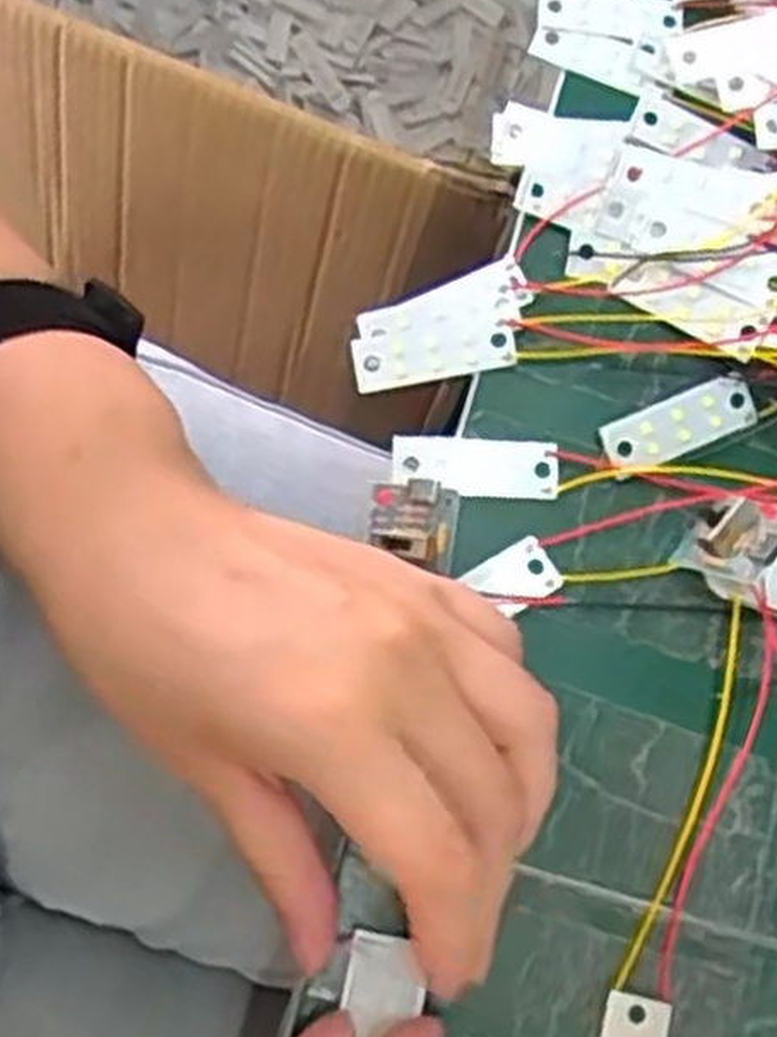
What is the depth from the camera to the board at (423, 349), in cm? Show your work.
Edge pixels: (351, 358), (514, 335)
Real size across the view ≈ 4.8 cm
Size in pixels = sqrt((514 - 351)^2 + (358 - 335)^2) = 165 px
Focal length ≈ 1170 px
Distance = focal length * real size / size in pixels = 1170 * 4.8 / 165 = 34.0 cm
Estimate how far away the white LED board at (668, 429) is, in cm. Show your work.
Edge pixels: (603, 457), (751, 394)
Real size across the view ≈ 4.6 cm
Size in pixels = sqrt((751 - 603)^2 + (457 - 394)^2) = 161 px
Distance = focal length * real size / size in pixels = 1170 * 4.6 / 161 = 33.4 cm
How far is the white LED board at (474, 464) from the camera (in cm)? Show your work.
Edge pixels: (391, 465), (559, 471)
Real size across the view ≈ 4.7 cm
Size in pixels = sqrt((559 - 391)^2 + (471 - 465)^2) = 168 px
Distance = focal length * real size / size in pixels = 1170 * 4.7 / 168 = 32.7 cm
